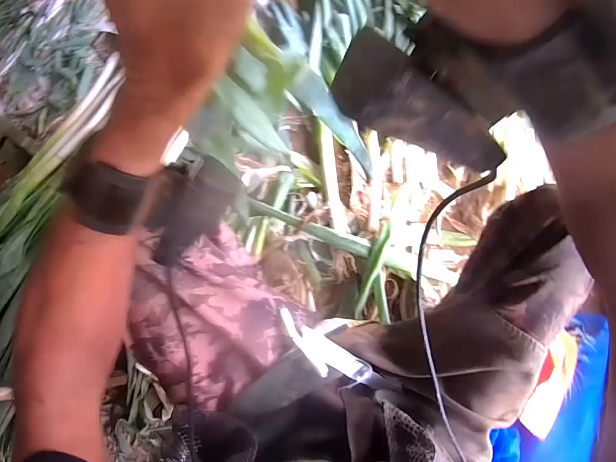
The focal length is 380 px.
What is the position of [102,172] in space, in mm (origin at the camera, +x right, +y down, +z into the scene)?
(-99, -29, 164)

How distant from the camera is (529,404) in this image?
0.65 metres

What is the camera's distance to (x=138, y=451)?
711 millimetres

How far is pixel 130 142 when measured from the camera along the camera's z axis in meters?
0.16

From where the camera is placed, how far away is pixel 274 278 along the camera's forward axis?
30.74 inches

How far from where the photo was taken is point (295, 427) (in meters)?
0.41

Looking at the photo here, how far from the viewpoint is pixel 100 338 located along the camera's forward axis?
0.22m

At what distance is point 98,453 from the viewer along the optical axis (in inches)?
8.04

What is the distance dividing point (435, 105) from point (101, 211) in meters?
0.16

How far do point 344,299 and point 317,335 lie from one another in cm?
35.5

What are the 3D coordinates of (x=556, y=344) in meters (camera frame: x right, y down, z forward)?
(0.561, 0.241, 0.683)

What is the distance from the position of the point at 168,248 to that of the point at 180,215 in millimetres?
25

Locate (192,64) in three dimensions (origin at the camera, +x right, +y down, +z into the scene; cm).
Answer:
(-4.9, -7.5, 15.1)

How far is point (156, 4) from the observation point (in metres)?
0.13

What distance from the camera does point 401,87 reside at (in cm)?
10.0
